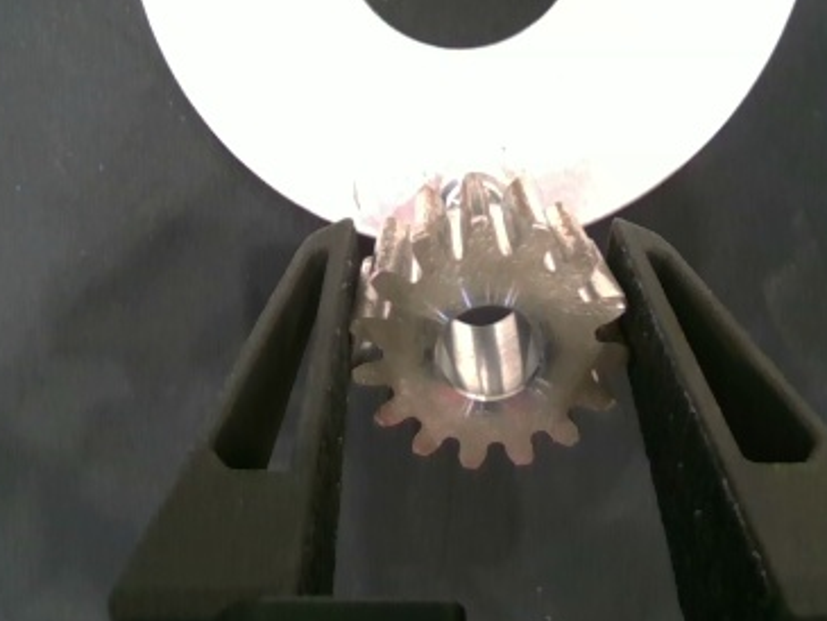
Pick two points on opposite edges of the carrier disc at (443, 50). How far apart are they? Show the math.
True span ≈ 12.6 cm
Endpoints: (162, 50), (771, 50)
Span in pixels = 771 - 162 = 609 px
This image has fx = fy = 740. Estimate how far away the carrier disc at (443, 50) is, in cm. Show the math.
Depth = focal length × true span / span in pixels = 740 × 12.6 / 609 = 15.3 cm
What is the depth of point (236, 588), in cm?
6.5
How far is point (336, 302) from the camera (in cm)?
10.2
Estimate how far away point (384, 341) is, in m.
0.11
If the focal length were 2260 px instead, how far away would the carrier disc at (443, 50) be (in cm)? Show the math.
Depth = focal length × true span / span in pixels = 2260 × 12.6 / 609 = 46.8 cm
